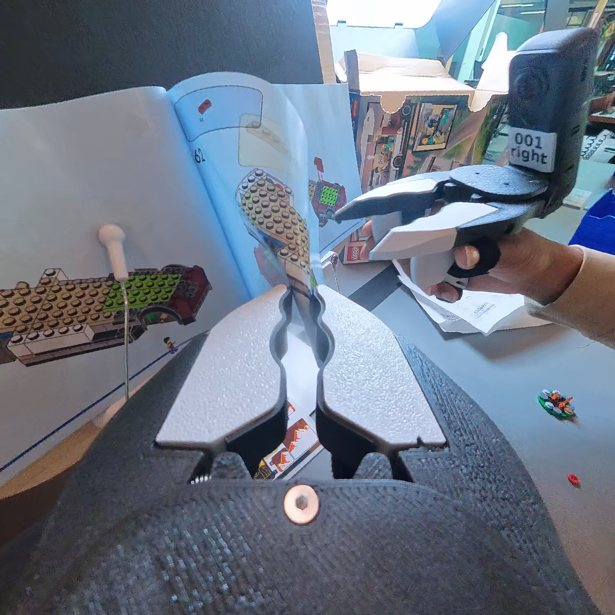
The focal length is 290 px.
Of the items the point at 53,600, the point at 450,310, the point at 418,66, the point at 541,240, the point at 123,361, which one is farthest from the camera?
the point at 418,66

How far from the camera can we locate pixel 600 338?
10.34 inches

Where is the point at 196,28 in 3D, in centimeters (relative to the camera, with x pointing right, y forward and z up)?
(-5.9, 15.0, 14.6)

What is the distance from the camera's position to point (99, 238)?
0.128m

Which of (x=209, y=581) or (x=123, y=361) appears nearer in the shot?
(x=209, y=581)

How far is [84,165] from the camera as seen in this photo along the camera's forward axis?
12.0cm

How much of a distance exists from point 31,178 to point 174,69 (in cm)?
8.7

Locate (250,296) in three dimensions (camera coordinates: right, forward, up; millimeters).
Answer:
(-38, 192, 7)

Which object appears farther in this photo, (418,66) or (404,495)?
(418,66)

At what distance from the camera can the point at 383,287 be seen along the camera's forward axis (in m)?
0.497

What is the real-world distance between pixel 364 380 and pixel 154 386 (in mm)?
56

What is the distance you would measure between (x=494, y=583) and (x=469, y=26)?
2.113 ft

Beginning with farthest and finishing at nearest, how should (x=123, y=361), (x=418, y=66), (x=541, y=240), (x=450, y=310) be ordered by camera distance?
(x=418, y=66) > (x=450, y=310) > (x=541, y=240) > (x=123, y=361)

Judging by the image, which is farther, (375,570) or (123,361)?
(123,361)

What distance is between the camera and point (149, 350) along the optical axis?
0.509 ft

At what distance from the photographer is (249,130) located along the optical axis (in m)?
0.138

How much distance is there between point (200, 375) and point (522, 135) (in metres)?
0.278

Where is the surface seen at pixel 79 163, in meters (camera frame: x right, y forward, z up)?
(-0.095, 0.118, 0.060)

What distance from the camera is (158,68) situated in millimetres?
138

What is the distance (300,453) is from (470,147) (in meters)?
0.501

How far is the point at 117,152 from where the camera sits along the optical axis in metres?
0.126

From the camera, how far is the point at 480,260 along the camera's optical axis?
0.206 m

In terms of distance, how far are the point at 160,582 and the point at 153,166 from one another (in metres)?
0.152
